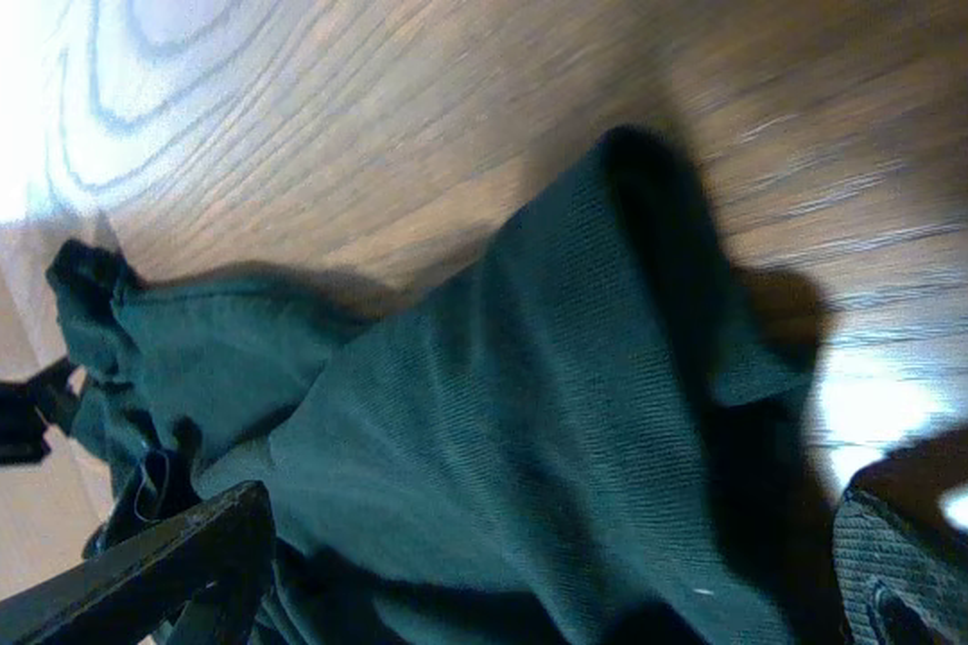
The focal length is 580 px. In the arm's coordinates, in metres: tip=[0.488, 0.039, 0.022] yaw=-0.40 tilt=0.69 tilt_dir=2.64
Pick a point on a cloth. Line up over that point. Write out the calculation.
Cloth: pixel (515, 445)
Where the gripper would land: (600, 491)
Gap right in the image: about -0.020 m
Gap up in the image: about 0.002 m
Image right, in the arm's axes = (cos(yaw), sin(yaw)) = (cos(-0.40), sin(-0.40)) = (0.921, -0.389)
Image up, in the arm's axes = (-sin(yaw), cos(yaw)) = (0.389, 0.921)
Move = gap right * image right + gap up * image up = -0.020 * (0.921, -0.389) + 0.002 * (0.389, 0.921) = (-0.018, 0.010) m
Target = tip + move = (0.488, 0.039) + (-0.018, 0.010) = (0.470, 0.049) m
Length of the move = sqrt((-0.018)^2 + 0.010^2) = 0.021 m
Lined up already (within 0.02 m)? 0.021 >= 0.02, so no
